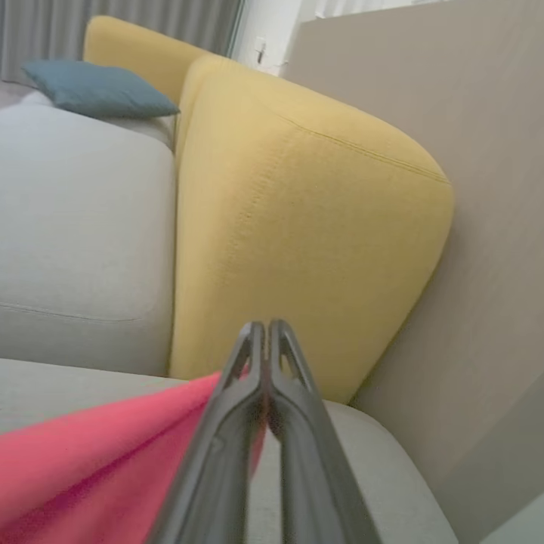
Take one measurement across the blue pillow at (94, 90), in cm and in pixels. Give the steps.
Actual size ≈ 51.8 cm
Edges: (32, 80), (172, 103)
Apparent size = √((172 - 32)² + (103 - 80)²) = 142 px
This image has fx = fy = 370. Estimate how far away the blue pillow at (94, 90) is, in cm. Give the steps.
Distance = focal length · actual size / apparent size = 370 · 51.8 / 142 = 135.0 cm
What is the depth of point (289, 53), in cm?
146.7
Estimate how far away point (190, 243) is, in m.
0.609
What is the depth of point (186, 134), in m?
1.376
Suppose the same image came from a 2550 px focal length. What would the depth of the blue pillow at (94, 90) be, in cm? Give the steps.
Distance = focal length · actual size / apparent size = 2550 · 51.8 / 142 = 930.2 cm
